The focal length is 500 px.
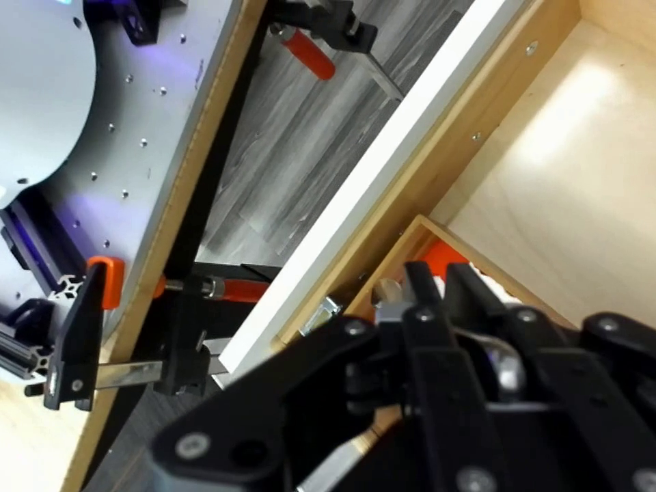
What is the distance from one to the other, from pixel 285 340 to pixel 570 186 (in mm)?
263

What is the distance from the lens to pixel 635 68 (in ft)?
1.233

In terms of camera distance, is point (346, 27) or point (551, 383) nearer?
point (551, 383)

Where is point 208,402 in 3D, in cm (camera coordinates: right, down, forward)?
(-2.2, 3.0, 9.6)

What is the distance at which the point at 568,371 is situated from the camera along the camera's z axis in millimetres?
96

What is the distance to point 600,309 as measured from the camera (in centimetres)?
37.3

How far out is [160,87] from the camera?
1.229ft

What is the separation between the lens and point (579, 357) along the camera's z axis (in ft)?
0.329

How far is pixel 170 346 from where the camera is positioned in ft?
1.389

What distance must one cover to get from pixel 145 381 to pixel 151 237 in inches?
4.86

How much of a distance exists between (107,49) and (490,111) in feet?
1.013

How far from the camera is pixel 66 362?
13.55 inches

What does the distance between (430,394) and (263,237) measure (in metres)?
1.429

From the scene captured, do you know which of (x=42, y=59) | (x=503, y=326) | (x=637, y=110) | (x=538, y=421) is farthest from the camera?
(x=637, y=110)

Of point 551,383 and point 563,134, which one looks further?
point 563,134

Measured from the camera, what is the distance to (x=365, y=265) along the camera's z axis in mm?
419

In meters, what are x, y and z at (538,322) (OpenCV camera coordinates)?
(0.053, 0.019, 0.124)

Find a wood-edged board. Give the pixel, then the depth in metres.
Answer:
(131, 110), 0.387 metres
